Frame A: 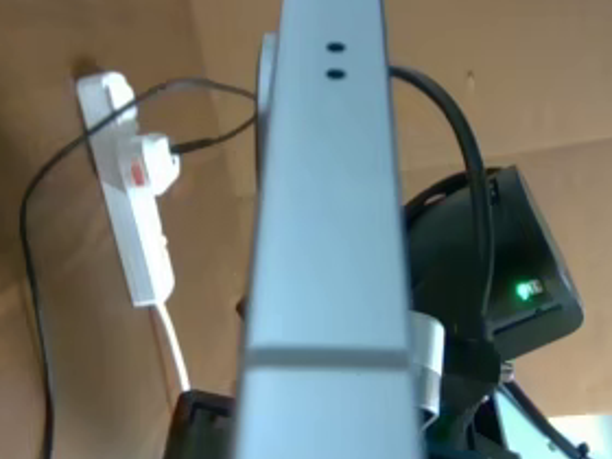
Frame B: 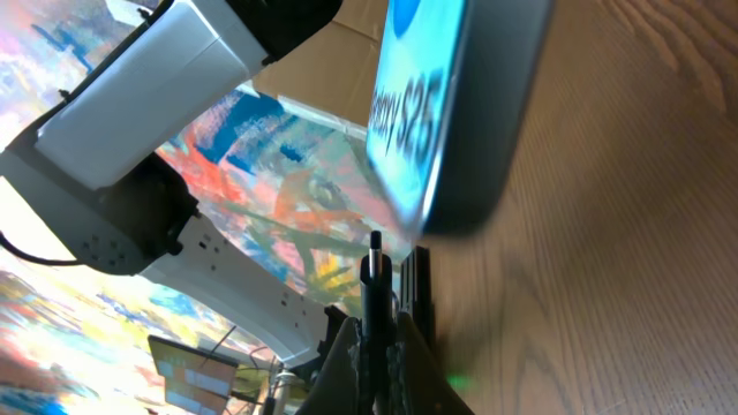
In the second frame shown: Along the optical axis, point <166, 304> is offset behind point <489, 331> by 126 cm.
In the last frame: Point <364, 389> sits 6 cm from the camera.
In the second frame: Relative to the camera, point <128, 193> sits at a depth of 30 cm.
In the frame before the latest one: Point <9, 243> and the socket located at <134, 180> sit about 15 cm from each other.
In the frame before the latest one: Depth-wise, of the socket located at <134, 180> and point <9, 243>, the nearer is point <9, 243>.
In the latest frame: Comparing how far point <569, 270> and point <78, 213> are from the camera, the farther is point <569, 270>.
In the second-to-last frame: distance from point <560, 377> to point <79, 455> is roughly 77 cm
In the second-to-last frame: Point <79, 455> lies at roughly 51 cm from the camera.
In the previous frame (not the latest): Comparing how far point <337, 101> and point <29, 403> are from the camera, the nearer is point <337, 101>.
